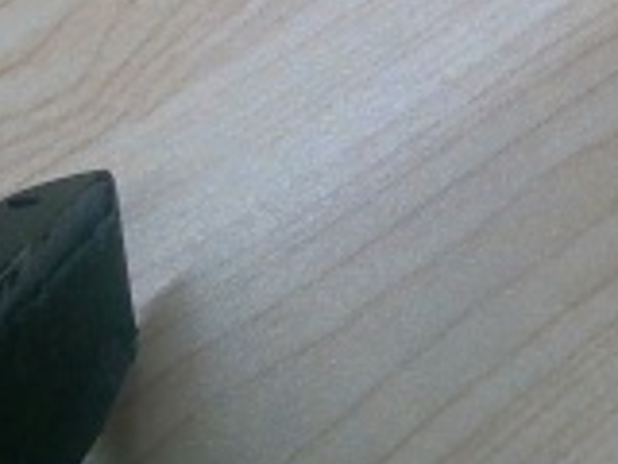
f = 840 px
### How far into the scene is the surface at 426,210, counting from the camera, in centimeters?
roughly 10.7 cm

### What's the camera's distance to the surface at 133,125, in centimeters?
roughly 11.7 cm

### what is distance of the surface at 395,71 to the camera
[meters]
roughly 0.116 m

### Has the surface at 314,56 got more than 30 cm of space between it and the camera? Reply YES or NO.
NO

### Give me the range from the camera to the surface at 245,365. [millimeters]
roughly 101 mm

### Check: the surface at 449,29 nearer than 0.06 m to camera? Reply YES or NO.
NO

